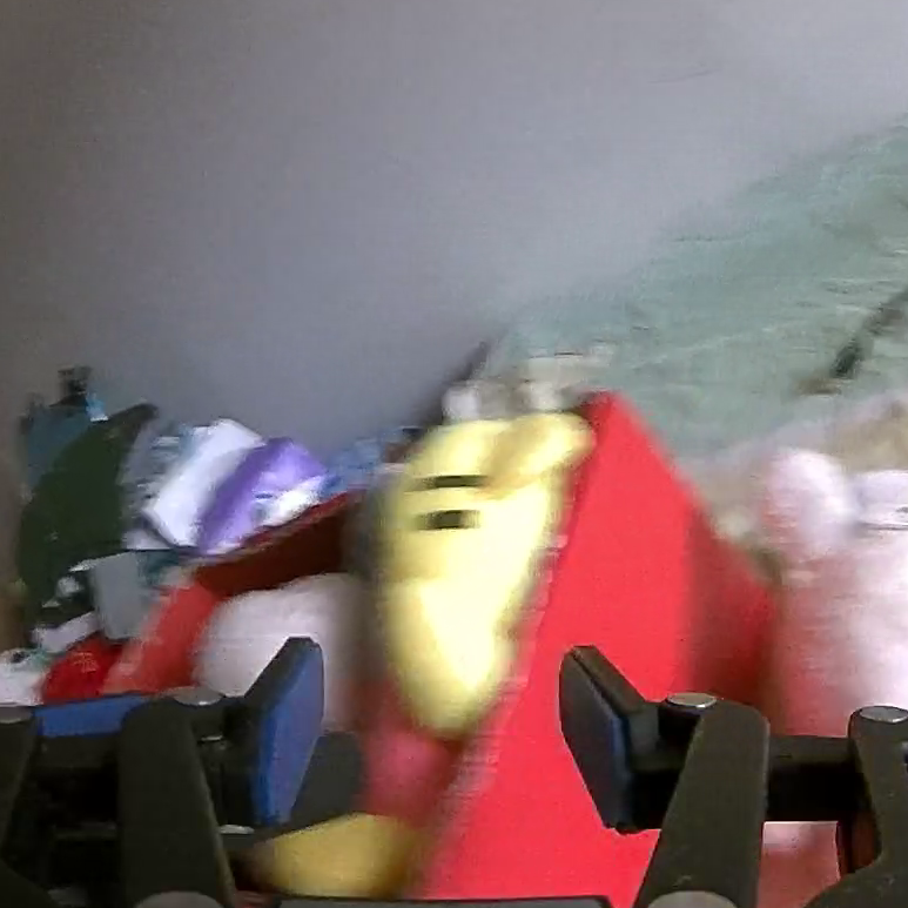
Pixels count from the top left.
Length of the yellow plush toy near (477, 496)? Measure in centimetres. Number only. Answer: 9.1
